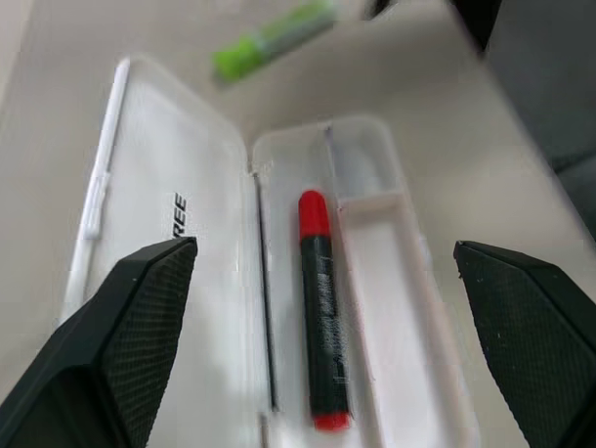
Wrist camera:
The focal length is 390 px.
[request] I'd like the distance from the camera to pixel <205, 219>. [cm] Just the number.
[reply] 19.7
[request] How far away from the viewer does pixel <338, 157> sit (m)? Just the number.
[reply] 0.248
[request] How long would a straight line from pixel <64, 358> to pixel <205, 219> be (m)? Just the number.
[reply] 0.142
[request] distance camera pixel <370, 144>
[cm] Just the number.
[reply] 24.7
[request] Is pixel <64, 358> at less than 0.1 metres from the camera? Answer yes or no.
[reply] Yes.
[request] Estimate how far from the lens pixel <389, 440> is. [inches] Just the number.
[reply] 6.7
